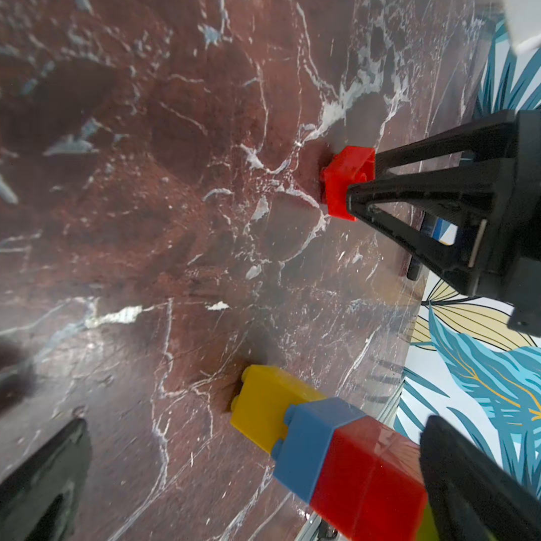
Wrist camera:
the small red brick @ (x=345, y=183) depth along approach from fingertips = 130 millimeters
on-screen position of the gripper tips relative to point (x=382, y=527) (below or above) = Above
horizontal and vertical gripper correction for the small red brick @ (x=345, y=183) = Right by 53 millimeters, up by 26 millimeters
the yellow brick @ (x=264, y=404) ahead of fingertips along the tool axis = 61 millimeters
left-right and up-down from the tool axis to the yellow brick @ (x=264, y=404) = Right by 5 millimeters, down by 66 millimeters
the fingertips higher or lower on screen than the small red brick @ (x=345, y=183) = Lower
